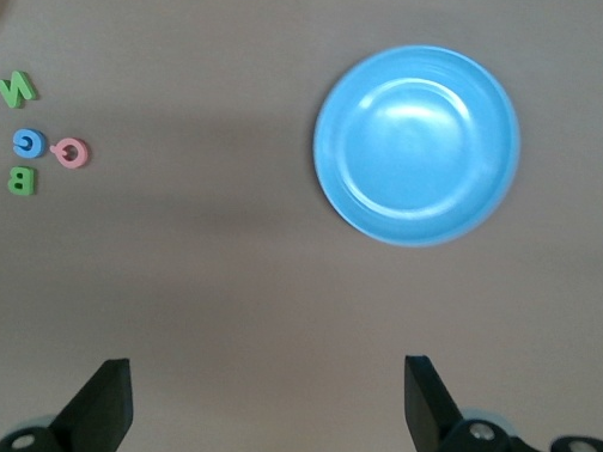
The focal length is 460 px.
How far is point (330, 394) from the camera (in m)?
0.54
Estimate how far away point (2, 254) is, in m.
0.53
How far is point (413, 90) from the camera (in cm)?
46.4
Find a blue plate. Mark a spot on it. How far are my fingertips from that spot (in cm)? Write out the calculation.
Where the fingertips would meet: at (267, 365), depth ≈ 16.4 cm
Blue plate: at (416, 134), depth ≈ 47.2 cm
Forward = object depth - fingertip depth = 47.2 - 16.4 = 30.8 cm
Right of the fingertips ≈ 13.2 cm
Down from the fingertips ≈ -12.3 cm
Total distance = √(forward² + right² + down²) = √(30.8² + 13.2² + (-12.3)²) = 35.7 cm
